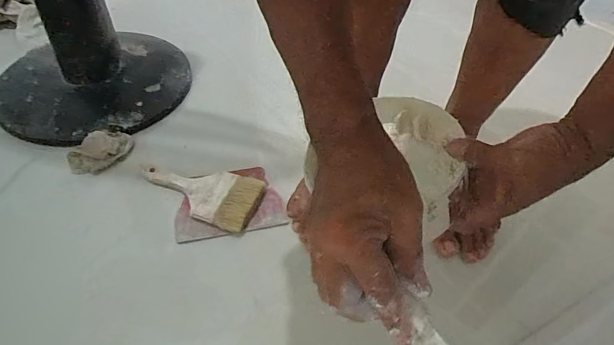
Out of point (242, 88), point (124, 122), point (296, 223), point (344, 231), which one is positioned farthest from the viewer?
point (242, 88)

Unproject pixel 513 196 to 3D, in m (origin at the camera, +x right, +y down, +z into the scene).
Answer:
(0.207, 0.024, 0.409)

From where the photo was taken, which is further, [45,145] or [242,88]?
[242,88]

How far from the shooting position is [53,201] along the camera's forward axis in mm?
723

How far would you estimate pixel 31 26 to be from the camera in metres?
0.979

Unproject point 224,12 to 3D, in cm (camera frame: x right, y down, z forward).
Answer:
(-30.2, -58.7, 142.3)

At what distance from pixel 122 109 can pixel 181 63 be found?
200 millimetres

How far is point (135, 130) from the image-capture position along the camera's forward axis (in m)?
0.749

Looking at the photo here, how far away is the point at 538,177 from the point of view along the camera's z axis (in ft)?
1.302

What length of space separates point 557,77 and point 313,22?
2.064ft

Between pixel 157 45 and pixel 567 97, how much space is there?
0.854 meters

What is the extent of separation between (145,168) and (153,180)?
0.082ft

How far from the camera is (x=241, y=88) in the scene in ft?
3.248

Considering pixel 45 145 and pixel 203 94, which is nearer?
pixel 45 145

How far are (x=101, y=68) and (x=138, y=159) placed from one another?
0.234m

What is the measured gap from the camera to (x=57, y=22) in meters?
0.694

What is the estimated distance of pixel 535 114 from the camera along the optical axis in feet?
2.519

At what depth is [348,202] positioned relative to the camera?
273 mm

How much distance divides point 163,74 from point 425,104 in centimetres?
60.3

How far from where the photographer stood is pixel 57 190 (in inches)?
28.46

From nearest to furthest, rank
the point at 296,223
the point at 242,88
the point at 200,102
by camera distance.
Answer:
the point at 296,223 < the point at 200,102 < the point at 242,88

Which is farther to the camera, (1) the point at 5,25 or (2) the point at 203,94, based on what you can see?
(1) the point at 5,25

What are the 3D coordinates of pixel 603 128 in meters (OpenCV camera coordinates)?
(0.264, -0.040, 0.361)
